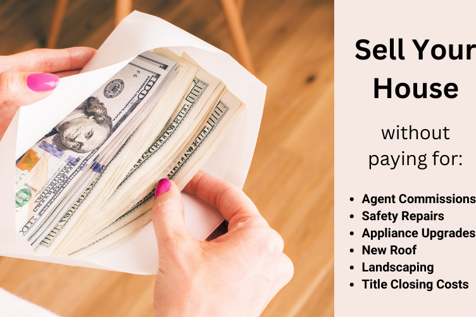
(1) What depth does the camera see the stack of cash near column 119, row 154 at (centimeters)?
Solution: 31.2 cm
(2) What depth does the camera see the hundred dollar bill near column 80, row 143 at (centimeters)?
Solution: 31.0 cm
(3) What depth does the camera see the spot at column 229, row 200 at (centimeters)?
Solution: 30.8 cm
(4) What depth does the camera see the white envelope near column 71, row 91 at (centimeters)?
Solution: 28.0 cm
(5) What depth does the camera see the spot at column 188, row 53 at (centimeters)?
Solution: 30.3 cm
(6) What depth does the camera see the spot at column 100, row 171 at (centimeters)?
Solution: 31.1 cm
